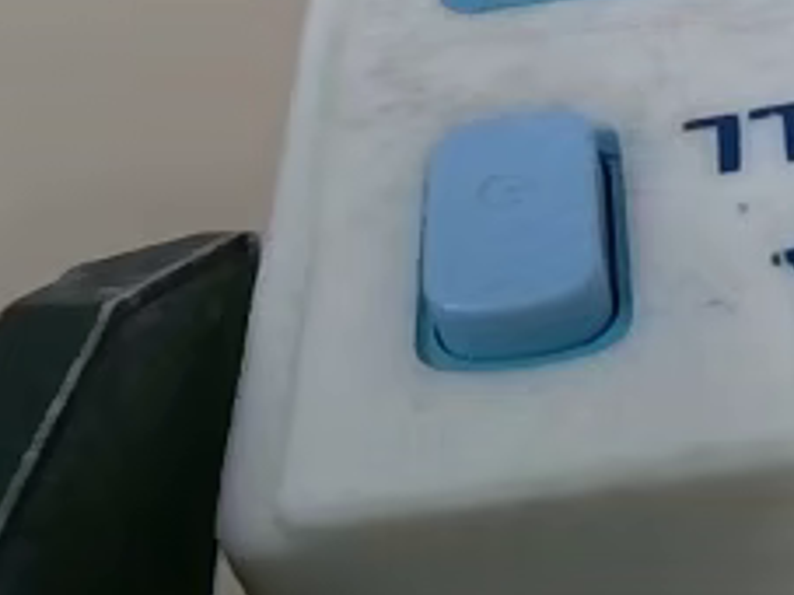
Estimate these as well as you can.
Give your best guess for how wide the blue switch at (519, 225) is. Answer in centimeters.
1.1
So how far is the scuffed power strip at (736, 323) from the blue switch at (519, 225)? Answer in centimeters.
1.3
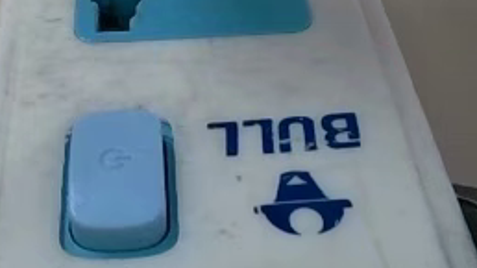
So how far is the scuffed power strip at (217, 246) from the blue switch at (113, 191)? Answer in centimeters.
1.2
